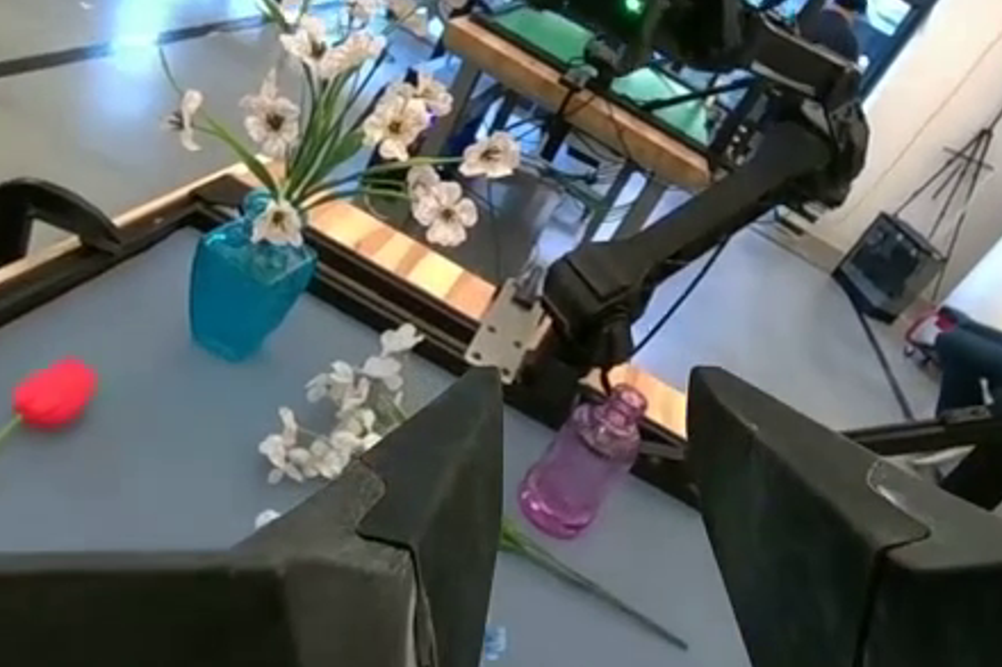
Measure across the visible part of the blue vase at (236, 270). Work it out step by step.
Actual size ≈ 8.1 cm
Edges: (200, 240), (286, 312)
Size in the image = √((286 − 200)² + (312 − 240)²) = 112 px
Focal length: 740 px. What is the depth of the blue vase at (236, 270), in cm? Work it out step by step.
Depth = focal length × actual size / size in the image = 740 × 8.1 / 112 = 53.5 cm
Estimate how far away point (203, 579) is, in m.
0.035
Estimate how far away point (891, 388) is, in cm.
377.0
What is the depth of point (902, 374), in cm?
401.7
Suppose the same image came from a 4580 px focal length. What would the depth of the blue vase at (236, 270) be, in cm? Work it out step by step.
Depth = focal length × actual size / size in the image = 4580 × 8.1 / 112 = 331.2 cm
